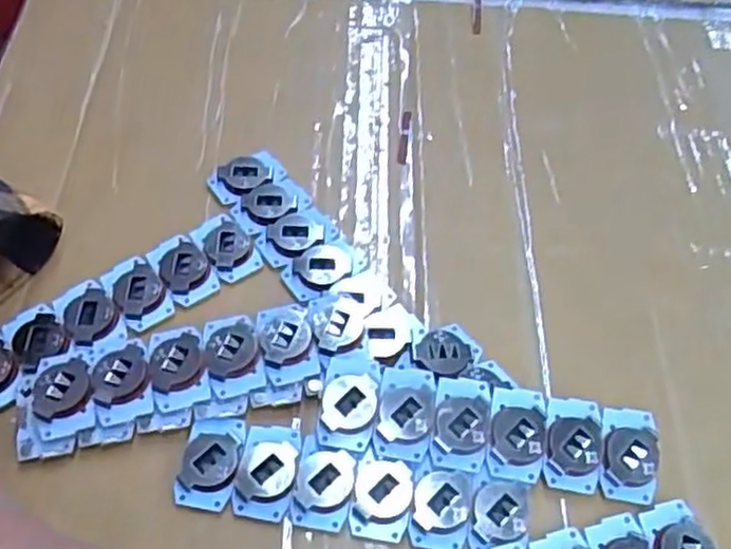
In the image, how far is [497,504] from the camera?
0.749ft

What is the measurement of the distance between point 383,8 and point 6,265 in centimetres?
21.3

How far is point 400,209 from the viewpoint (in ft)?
0.98

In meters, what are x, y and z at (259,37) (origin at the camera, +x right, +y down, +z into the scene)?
(-0.051, -0.113, 0.360)

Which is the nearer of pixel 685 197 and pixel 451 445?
pixel 451 445

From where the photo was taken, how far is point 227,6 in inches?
14.69

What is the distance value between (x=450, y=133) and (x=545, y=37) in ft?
0.30

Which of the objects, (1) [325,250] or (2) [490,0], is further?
(2) [490,0]

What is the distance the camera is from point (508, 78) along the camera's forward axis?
13.61 inches

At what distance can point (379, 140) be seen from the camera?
32.2 centimetres

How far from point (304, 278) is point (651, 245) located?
5.39 inches

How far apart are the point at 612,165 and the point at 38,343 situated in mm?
235

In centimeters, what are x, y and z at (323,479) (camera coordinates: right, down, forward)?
(-1.3, 6.3, 23.2)

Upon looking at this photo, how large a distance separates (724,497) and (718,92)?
0.19 metres

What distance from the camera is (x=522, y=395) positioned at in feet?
0.80

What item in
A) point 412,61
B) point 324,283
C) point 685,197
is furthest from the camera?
point 412,61

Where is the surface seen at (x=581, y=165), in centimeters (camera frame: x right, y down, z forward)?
(9.2, -4.6, 31.9)

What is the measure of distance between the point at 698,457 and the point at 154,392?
17.8 centimetres

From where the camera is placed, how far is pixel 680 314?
0.28 meters

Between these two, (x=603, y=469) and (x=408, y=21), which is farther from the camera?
(x=408, y=21)

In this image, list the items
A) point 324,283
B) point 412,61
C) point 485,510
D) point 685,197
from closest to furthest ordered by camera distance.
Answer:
1. point 485,510
2. point 324,283
3. point 685,197
4. point 412,61

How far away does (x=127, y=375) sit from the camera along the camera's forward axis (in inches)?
9.54

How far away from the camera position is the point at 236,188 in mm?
297
